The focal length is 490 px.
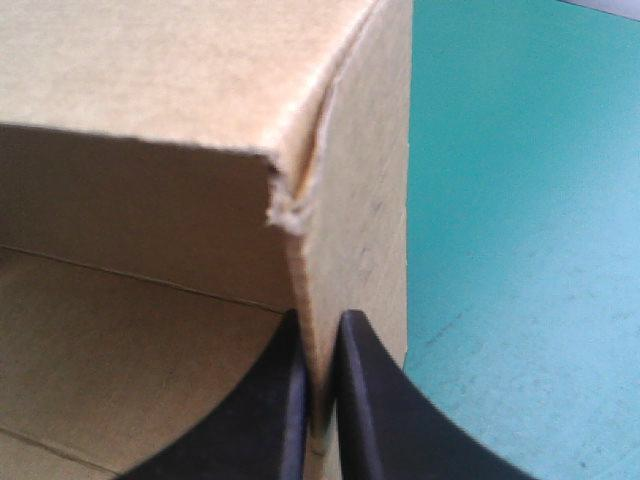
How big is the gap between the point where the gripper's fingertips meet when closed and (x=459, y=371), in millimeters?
155

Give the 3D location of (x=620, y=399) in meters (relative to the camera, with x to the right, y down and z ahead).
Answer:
(0.142, 0.086, 0.234)

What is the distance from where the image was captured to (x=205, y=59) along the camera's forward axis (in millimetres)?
89

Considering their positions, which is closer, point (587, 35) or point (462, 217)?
point (462, 217)

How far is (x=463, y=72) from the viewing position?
43.6cm

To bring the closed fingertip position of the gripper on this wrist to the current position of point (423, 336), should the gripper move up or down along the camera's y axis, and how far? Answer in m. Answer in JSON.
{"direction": "down", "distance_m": 0.032}

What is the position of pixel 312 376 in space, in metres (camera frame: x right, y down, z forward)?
(-0.001, 0.031, 0.098)

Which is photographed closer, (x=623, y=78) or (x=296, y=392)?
(x=296, y=392)

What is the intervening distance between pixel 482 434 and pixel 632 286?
0.391 ft

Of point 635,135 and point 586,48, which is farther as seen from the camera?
point 586,48

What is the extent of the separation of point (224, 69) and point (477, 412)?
0.215 metres

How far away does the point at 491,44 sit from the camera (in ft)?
1.518

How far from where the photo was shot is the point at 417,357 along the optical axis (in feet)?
0.851

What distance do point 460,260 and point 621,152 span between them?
0.492ft

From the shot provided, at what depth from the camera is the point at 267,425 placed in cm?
7.2

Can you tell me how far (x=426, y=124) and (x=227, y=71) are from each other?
325 millimetres

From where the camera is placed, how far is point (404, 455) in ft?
0.212

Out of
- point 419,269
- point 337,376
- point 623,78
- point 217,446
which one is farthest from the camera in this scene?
point 623,78

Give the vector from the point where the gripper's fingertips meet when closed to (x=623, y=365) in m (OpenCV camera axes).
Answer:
(0.147, 0.040, 0.121)

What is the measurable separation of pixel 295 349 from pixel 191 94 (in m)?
0.051

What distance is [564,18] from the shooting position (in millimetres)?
480

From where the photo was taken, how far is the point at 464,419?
237 millimetres

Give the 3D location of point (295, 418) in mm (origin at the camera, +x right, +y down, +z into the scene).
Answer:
(-4, 31, 76)

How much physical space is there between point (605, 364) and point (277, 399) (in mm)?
225

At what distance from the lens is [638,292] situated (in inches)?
10.50

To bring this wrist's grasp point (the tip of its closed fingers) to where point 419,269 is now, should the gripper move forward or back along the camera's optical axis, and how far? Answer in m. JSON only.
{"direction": "forward", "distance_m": 0.172}

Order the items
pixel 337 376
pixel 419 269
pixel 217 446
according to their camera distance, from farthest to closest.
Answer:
pixel 419 269, pixel 337 376, pixel 217 446
